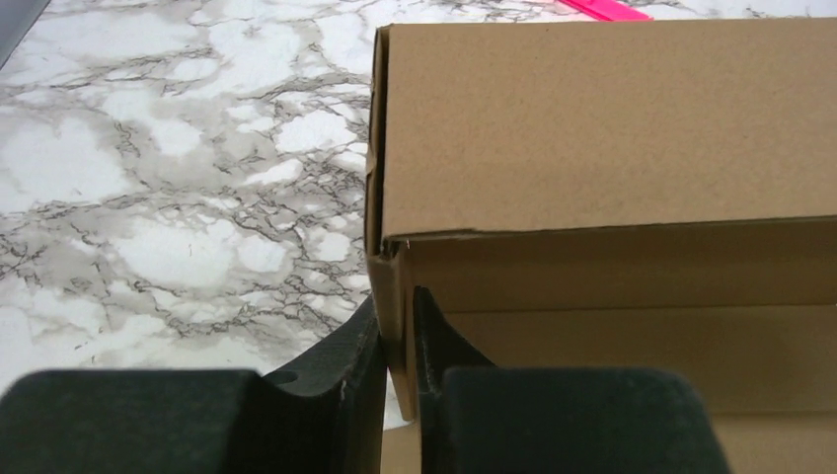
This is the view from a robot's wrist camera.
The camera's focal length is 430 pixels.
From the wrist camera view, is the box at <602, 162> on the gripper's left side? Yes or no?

No.

